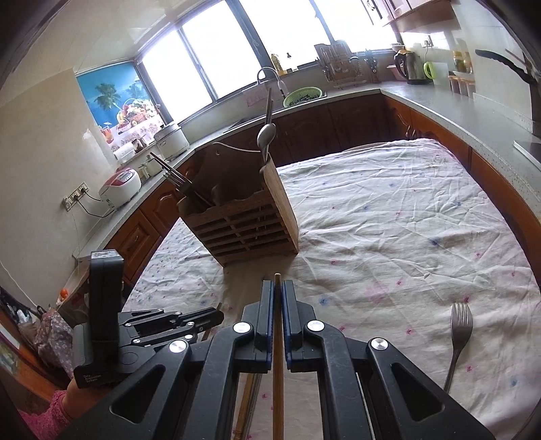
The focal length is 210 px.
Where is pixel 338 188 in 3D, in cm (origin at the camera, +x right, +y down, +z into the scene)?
(12.7, -8.8, 39.7)

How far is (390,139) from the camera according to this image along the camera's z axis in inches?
43.58

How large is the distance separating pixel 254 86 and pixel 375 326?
197.4 centimetres

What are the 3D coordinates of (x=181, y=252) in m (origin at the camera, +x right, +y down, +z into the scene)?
(-0.219, 0.047, 0.455)

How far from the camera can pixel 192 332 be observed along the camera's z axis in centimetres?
17.6

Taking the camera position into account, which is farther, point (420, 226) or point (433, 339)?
point (420, 226)

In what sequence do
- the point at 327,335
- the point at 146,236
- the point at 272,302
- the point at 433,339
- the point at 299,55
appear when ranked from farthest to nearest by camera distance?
the point at 299,55 → the point at 146,236 → the point at 433,339 → the point at 272,302 → the point at 327,335

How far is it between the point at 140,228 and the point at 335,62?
176.7cm

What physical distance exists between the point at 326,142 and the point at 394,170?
1019 mm

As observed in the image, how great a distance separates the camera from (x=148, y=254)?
1066 millimetres

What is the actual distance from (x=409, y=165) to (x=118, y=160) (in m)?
1.976

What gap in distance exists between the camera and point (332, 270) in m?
0.268

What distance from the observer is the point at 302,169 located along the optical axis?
50.8 centimetres

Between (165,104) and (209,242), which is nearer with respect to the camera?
(209,242)

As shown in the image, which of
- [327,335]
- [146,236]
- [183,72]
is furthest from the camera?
[183,72]

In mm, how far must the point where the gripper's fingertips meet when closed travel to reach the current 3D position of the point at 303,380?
129

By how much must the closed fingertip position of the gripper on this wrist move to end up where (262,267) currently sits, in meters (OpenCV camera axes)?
(-0.020, 0.019, 0.192)

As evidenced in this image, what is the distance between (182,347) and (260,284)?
239 mm

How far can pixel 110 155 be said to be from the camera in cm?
126.6

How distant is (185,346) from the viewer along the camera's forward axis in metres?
0.063

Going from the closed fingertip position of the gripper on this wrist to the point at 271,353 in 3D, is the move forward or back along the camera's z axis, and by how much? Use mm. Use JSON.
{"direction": "back", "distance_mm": 60}

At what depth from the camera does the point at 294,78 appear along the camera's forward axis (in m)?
1.408

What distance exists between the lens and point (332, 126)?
117.8cm

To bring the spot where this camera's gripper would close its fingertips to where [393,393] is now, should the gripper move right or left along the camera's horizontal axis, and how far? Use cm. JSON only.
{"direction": "right", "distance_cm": 3.5}

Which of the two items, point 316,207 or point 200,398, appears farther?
point 316,207

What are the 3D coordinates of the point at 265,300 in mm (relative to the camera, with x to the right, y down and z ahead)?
(-4, 33, 98)

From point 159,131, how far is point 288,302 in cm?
194.2
